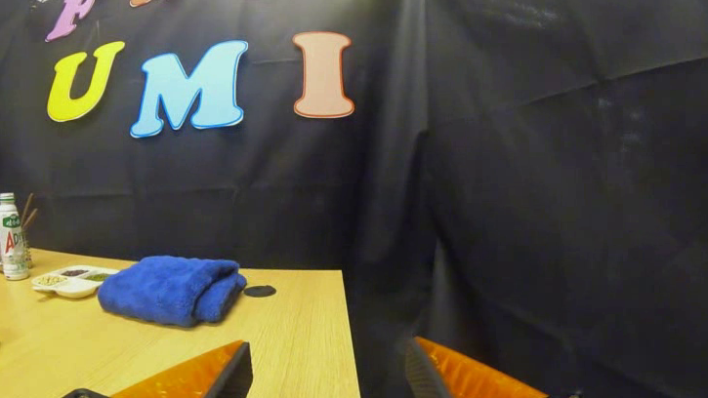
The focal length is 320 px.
Query: Which is farther away in this picture, the surface at 288,146 or the surface at 502,201?
Result: the surface at 288,146
Query: From the camera, how far is the surface at 437,3?
Result: 576 mm
Query: So how far away from us is the surface at 104,71 in this picture?
Result: 674 mm
Query: What distance is the surface at 596,286 from the camera at?
Result: 367 mm
